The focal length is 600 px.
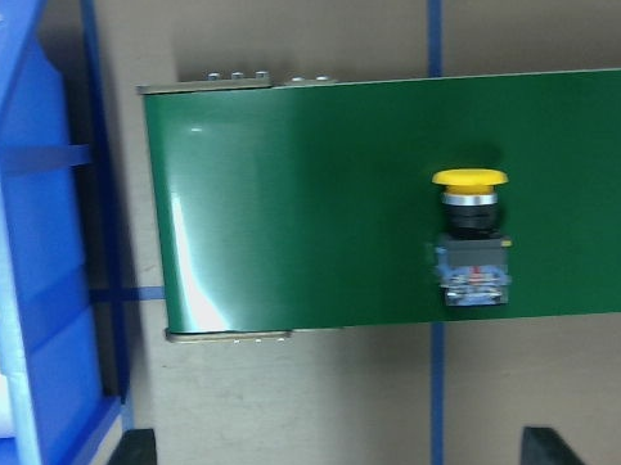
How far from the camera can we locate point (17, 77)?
315 mm

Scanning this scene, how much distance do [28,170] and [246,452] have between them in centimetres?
27.3

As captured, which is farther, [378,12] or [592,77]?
[378,12]

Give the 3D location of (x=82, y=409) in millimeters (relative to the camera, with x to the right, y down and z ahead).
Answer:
(-157, 122, 410)

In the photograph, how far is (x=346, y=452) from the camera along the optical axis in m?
0.47

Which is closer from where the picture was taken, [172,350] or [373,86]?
[373,86]

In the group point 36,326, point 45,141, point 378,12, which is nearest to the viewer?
point 36,326

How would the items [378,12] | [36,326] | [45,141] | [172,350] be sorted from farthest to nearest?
[172,350] > [378,12] > [45,141] > [36,326]

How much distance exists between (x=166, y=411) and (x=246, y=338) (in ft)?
0.42

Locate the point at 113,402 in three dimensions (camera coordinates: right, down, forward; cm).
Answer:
(-14.7, 12.7, 44.3)

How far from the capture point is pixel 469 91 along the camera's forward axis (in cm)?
35.6

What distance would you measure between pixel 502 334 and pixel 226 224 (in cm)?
23.1

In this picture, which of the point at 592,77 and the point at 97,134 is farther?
the point at 97,134

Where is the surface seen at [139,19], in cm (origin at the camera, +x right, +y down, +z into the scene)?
(-11.9, -14.8, 41.0)

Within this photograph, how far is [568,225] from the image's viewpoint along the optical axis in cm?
37.3

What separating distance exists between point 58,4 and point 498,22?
305 millimetres

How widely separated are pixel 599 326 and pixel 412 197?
7.98 inches

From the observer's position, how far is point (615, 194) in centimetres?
37.0

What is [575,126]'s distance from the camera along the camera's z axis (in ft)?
1.19

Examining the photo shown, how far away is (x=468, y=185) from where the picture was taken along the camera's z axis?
0.35 metres

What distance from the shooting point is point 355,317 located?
1.250 feet

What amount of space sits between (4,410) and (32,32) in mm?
263

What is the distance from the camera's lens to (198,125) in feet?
1.17
